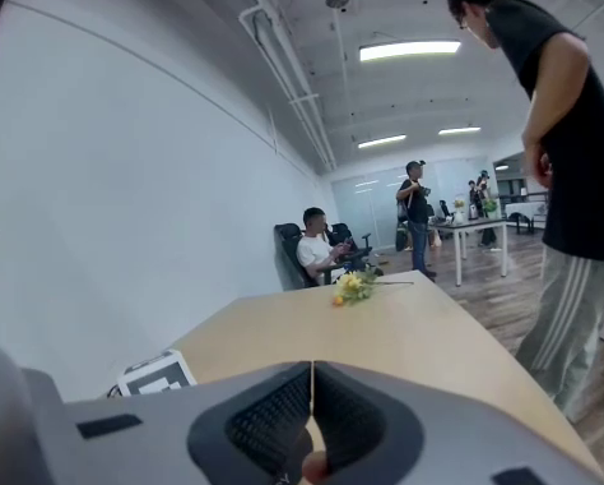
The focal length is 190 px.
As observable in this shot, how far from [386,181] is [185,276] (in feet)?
16.475

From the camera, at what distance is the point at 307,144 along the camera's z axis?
422.9 centimetres

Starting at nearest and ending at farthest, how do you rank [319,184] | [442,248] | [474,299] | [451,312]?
[451,312] < [474,299] < [442,248] < [319,184]

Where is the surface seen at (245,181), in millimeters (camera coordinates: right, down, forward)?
(-464, -499, 1540)

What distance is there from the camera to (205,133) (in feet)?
3.773

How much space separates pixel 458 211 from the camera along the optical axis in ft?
6.427

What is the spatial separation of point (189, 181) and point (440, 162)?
5594mm

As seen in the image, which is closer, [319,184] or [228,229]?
[228,229]

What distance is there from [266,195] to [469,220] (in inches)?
100.58

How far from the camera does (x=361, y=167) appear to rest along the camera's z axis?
4.869 meters

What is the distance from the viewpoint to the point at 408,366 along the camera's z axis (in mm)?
280

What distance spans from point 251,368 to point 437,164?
19.054 feet

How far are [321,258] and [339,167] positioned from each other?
157.89 inches

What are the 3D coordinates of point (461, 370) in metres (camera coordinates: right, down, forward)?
(0.271, 0.211, 0.221)

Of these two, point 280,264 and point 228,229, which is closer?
point 228,229

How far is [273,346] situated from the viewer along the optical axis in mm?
483

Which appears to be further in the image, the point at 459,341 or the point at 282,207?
the point at 282,207

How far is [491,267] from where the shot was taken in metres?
2.047

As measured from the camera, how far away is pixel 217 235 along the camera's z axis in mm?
1103

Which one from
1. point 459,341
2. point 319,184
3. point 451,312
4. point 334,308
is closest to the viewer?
point 459,341

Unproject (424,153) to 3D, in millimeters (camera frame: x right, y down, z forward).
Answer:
(3167, -2406, 4342)

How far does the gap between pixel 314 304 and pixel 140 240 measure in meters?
0.739

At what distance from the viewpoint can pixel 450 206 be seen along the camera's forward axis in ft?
13.597
